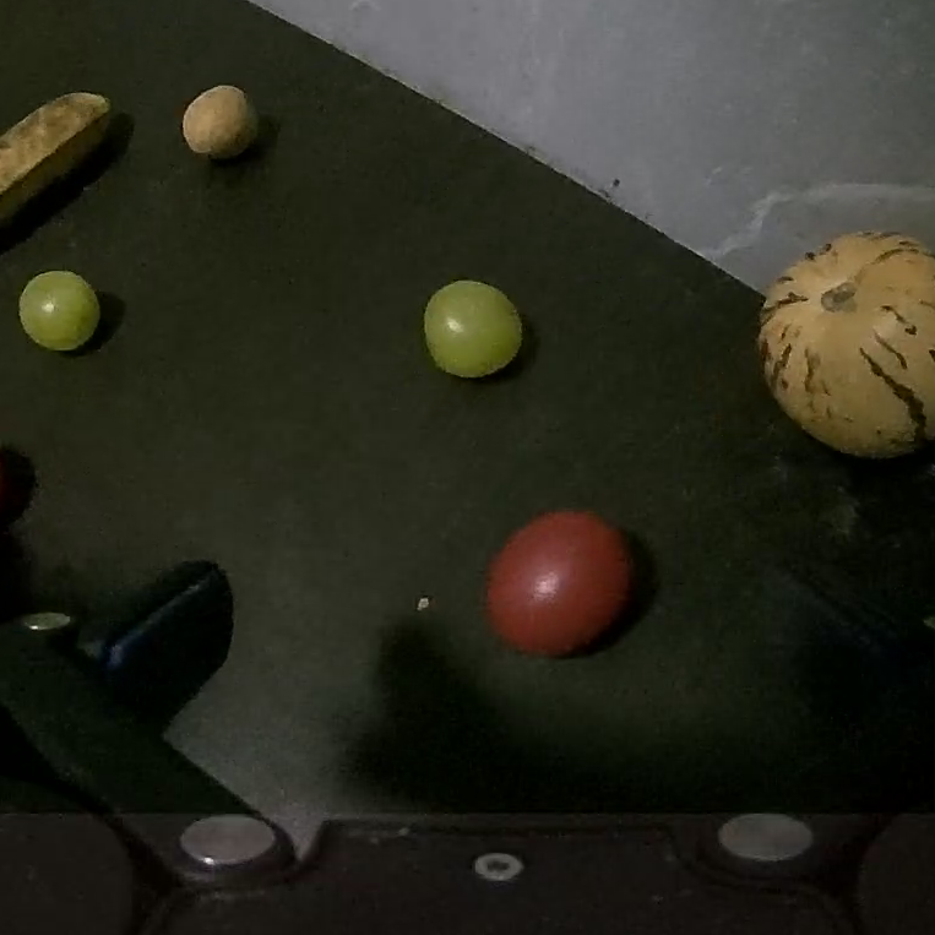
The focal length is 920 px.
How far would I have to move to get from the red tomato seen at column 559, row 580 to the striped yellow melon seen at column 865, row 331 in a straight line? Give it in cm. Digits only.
8.4
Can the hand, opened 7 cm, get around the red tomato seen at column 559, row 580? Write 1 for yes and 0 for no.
1
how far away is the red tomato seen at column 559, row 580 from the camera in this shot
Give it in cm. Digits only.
18.6
